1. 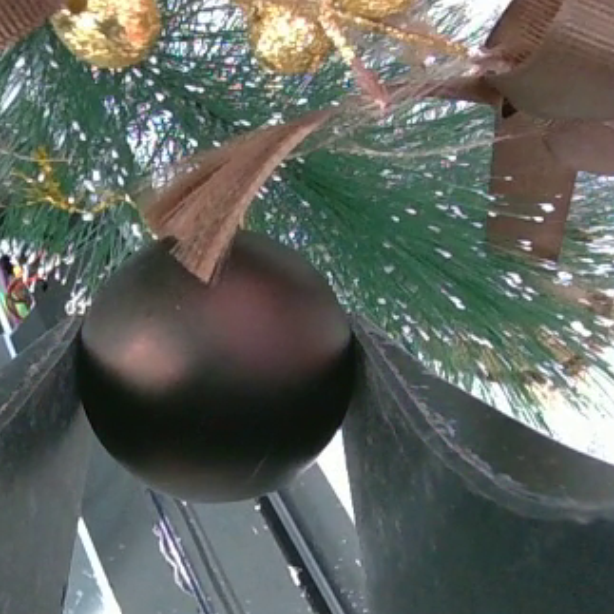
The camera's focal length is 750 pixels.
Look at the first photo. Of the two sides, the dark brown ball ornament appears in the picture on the left.
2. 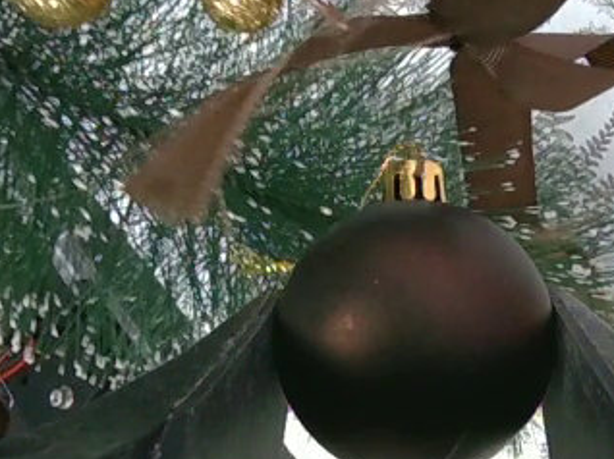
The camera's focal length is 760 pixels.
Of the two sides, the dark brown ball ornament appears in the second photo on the right.
